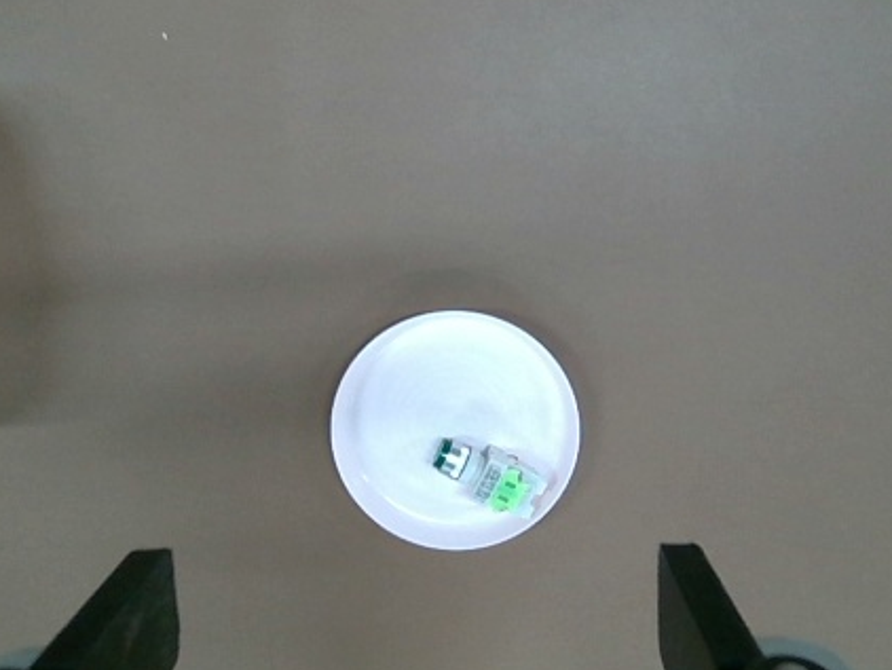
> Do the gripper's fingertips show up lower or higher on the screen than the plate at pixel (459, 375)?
Lower
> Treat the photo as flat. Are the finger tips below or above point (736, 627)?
Above
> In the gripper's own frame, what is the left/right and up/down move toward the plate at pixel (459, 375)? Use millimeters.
Right 6mm and down 73mm
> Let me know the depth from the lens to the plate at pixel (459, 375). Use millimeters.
About 604mm
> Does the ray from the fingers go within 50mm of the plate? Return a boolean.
False
